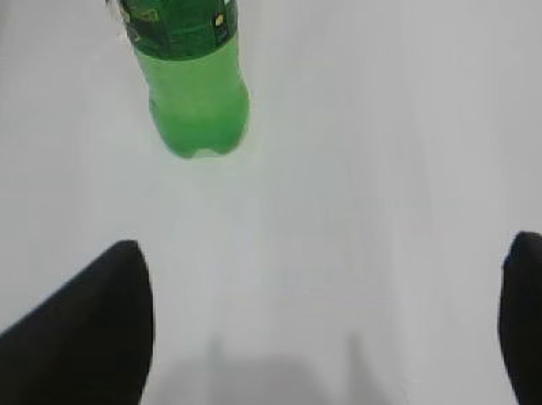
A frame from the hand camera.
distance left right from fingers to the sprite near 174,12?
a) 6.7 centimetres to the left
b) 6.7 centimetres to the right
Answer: a) 6.7 centimetres to the left
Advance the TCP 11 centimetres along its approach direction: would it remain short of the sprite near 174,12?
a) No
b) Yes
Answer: b) Yes
